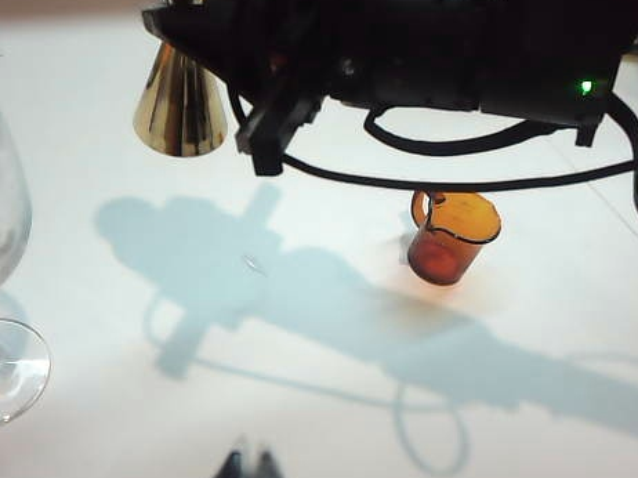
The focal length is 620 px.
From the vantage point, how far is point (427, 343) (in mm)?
476

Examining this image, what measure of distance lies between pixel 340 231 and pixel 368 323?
90 mm

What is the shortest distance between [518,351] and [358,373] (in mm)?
135

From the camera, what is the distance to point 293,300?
1.547 ft

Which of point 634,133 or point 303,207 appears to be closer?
point 634,133

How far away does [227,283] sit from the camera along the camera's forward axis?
46.6 cm

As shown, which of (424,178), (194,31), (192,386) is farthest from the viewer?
(424,178)

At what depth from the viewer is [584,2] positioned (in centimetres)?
20.4

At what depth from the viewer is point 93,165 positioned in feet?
1.669

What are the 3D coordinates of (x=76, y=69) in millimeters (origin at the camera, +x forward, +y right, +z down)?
(577, -225, -157)

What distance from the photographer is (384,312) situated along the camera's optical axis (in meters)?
0.484

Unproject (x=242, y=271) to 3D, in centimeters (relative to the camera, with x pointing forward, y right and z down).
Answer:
(47.7, -5.8, 2.5)

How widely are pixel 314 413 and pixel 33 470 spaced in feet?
0.558

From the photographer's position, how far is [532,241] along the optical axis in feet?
1.888

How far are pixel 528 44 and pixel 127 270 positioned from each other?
32.7cm

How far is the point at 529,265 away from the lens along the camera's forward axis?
0.555 meters

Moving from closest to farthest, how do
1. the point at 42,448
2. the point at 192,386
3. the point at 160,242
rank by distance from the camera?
the point at 42,448 → the point at 192,386 → the point at 160,242

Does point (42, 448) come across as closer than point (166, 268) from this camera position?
Yes

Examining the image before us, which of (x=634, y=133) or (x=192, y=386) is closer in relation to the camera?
(x=634, y=133)

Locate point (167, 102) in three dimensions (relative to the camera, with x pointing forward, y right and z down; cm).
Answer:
(31.4, -7.6, -6.9)

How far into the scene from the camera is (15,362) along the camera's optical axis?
38.9cm

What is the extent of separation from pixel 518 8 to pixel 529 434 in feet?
1.070

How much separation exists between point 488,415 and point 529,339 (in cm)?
8.4
